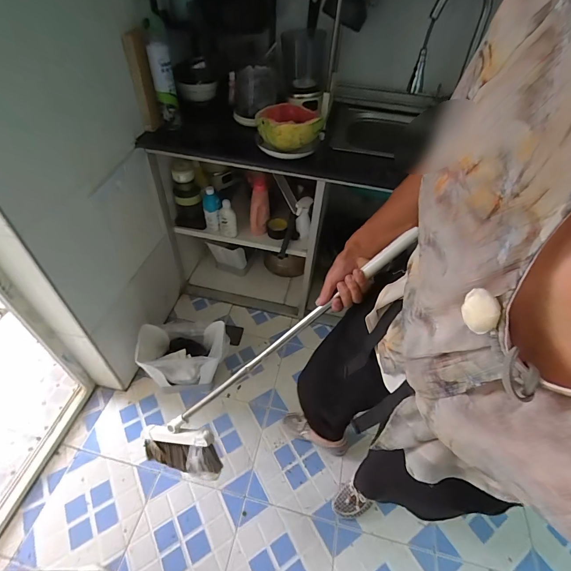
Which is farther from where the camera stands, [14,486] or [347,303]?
[14,486]

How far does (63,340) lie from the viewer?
3.429 ft

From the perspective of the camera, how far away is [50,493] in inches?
41.82

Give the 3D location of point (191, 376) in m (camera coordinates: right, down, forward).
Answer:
(-0.348, 0.336, 1.213)

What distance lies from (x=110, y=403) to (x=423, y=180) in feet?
4.504

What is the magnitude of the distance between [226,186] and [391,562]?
155.4 cm

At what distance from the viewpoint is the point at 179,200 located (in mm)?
1316

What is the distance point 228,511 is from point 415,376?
3.317 feet

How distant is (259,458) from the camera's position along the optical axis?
1166 mm

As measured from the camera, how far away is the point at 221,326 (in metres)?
1.239

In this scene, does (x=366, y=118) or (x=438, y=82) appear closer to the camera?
(x=438, y=82)

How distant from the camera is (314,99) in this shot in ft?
3.844

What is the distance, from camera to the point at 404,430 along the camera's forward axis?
0.438 meters

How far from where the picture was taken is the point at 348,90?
126.8 cm

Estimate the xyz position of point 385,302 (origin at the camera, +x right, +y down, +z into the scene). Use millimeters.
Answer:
(141, 23, 465)

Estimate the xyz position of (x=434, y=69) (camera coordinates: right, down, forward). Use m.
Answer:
(0.510, -0.739, 1.105)

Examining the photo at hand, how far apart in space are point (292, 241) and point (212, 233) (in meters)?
0.337

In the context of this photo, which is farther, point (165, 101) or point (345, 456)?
point (345, 456)

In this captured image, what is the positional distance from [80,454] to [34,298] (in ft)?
2.004

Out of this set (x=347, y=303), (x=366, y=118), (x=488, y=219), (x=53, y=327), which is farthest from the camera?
(x=366, y=118)

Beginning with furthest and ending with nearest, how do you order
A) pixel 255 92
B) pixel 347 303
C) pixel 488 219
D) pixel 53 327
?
pixel 255 92 > pixel 53 327 > pixel 347 303 > pixel 488 219

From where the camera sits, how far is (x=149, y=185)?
1195 mm

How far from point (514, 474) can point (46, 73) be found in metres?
1.433
